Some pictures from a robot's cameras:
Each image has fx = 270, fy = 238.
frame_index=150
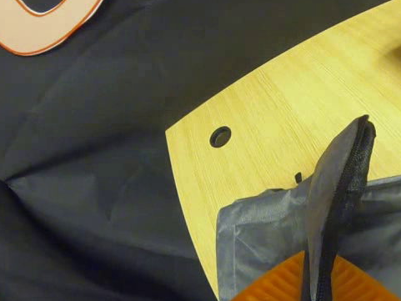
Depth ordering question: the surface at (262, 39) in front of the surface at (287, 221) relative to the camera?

No.

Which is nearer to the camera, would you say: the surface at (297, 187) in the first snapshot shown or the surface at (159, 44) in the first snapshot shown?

surface at (297, 187) in the first snapshot shown

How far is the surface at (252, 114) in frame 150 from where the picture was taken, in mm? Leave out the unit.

583

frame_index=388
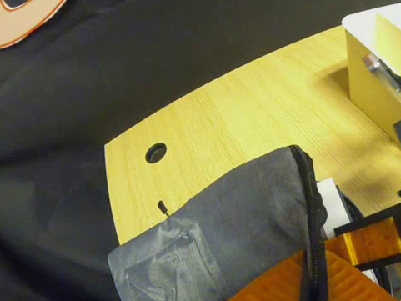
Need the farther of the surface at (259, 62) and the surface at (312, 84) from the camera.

surface at (259, 62)

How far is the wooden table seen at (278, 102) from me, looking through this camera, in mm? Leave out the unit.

552

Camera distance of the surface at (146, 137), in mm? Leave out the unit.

660

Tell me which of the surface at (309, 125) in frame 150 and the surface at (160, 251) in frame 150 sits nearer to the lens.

surface at (309, 125) in frame 150

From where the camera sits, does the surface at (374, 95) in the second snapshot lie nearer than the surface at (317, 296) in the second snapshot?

No.

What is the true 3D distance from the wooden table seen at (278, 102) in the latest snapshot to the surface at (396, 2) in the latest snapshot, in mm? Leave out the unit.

614

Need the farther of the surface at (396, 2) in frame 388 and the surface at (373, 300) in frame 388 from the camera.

surface at (396, 2) in frame 388

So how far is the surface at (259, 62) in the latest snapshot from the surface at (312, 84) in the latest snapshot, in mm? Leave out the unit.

190

